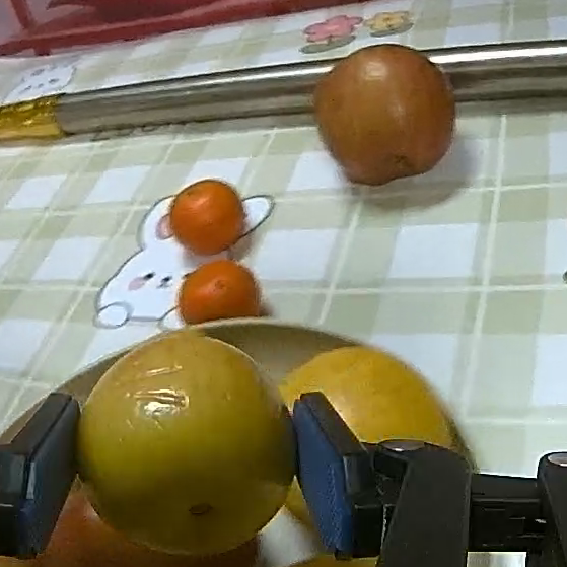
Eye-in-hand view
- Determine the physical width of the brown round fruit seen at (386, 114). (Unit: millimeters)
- 65 mm
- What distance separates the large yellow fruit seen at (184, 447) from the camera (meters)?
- 0.116 m
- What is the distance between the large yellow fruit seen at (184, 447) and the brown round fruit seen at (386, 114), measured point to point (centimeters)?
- 24.5 cm
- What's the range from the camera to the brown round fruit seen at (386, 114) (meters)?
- 0.327 m
